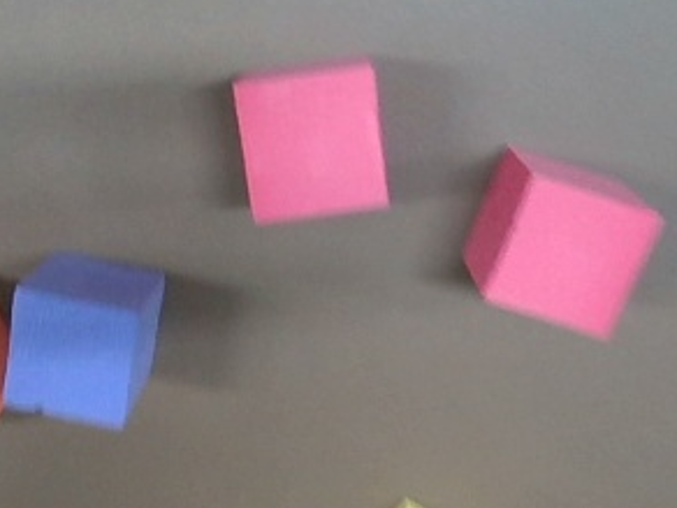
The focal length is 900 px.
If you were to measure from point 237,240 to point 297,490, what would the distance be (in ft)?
0.478

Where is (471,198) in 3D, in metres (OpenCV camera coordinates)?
(0.064, -0.027, 0.444)

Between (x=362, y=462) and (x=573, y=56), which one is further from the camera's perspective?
(x=362, y=462)

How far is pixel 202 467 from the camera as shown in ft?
1.607

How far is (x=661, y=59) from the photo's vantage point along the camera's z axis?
0.423 meters

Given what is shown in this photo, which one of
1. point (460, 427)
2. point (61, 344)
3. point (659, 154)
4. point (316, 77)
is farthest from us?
point (460, 427)

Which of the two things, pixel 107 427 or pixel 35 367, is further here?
pixel 107 427

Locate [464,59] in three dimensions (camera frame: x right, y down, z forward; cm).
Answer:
(5.9, -9.2, 42.4)

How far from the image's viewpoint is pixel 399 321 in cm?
46.4

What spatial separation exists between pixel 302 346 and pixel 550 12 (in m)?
0.204

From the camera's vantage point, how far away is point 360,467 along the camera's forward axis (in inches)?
19.25

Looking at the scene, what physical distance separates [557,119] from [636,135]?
0.038m

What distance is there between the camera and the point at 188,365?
0.472 meters

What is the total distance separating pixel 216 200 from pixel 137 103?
0.061 metres

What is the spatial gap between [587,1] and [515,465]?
241mm

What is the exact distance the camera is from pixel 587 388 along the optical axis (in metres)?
0.474

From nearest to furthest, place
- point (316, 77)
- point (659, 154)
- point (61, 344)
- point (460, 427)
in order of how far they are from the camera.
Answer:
point (316, 77) → point (61, 344) → point (659, 154) → point (460, 427)

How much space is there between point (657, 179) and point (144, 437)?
295 millimetres

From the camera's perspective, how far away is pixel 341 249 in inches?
17.81

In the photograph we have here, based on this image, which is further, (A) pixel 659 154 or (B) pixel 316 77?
(A) pixel 659 154

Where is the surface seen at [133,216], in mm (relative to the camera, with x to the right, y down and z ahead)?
(-104, -19, 447)

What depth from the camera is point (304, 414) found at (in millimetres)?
480

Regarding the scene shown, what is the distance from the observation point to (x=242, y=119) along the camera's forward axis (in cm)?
37.7
